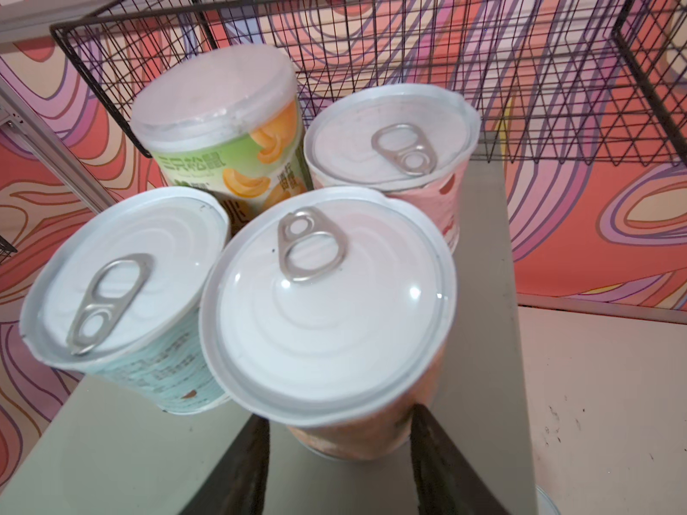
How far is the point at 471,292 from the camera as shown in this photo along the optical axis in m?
0.144

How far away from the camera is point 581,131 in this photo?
0.333m

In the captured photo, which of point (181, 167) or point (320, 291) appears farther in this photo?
point (181, 167)

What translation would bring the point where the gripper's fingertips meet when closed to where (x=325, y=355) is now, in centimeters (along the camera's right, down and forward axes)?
(-0.1, -2.7, -2.0)

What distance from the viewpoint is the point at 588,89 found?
30.2 cm

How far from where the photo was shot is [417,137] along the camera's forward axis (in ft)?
0.400

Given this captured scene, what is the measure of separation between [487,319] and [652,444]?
442mm

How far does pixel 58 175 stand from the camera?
53.6cm

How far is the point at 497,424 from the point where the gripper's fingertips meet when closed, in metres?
0.065

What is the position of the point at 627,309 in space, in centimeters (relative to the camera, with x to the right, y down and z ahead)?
(45.7, 7.8, 48.0)

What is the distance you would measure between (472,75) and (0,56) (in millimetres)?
668

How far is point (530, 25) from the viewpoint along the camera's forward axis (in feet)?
0.908

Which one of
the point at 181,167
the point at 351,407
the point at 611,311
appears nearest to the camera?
the point at 351,407

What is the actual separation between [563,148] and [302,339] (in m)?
0.409

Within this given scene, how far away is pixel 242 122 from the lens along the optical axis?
111 mm

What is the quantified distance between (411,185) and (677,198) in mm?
456

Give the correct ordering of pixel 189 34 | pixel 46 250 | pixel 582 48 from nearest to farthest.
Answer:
pixel 582 48
pixel 189 34
pixel 46 250

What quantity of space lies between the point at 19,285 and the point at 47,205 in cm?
14.5

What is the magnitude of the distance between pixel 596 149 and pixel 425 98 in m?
0.328

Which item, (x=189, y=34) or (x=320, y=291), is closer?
(x=320, y=291)

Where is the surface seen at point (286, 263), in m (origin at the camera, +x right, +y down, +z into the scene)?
(-0.019, 0.002, 0.094)

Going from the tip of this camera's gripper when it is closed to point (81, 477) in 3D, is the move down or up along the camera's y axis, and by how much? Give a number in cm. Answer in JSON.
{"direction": "down", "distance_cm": 3.9}

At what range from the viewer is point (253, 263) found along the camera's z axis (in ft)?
0.316

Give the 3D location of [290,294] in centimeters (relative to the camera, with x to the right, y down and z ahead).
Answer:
(-1.6, 1.1, 8.7)

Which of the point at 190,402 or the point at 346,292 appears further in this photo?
the point at 190,402

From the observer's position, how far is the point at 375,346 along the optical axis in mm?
73

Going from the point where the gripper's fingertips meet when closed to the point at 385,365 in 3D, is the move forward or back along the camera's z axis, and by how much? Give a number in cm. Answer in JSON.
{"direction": "back", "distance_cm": 2.4}
